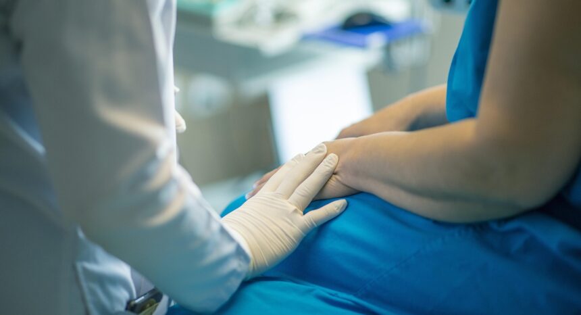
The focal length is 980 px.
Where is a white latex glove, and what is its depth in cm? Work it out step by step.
Location: (284, 210)
Edge pixels: (248, 278), (332, 155)
Apparent size = √((332 - 248)² + (278 - 155)²) = 149 px
Real size ≈ 17.0 cm
Depth = focal length · real size / apparent size = 980 · 17.0 / 149 = 111.8 cm
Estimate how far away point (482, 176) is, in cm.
98.6
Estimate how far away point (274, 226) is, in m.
1.098
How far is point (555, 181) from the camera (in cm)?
97.9
